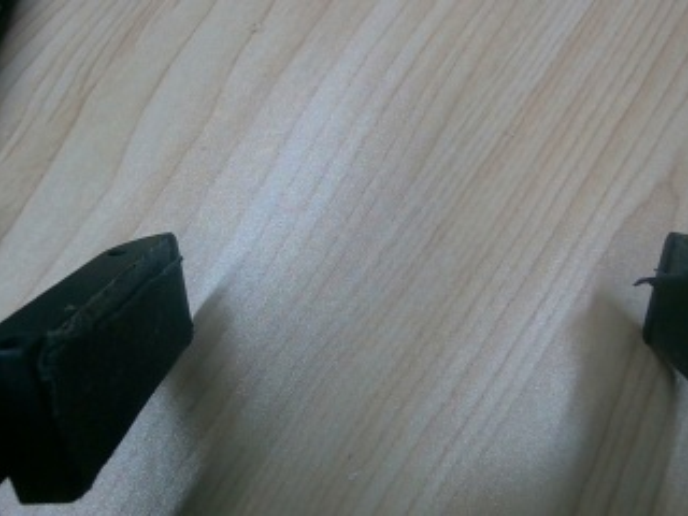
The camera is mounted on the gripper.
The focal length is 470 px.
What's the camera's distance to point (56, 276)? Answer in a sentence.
The depth is 10.6 cm.
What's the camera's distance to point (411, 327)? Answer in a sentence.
The depth is 9.5 cm.
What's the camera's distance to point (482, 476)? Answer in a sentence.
The depth is 8.3 cm.
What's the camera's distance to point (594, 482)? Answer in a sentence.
The depth is 8.1 cm.
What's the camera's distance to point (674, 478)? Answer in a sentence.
The depth is 8.0 cm.
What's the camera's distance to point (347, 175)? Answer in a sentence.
The depth is 11.0 cm.
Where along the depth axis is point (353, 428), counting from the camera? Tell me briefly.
8.8 cm, roughly.
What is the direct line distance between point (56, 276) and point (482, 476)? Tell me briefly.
Around 9.7 cm, point to point.
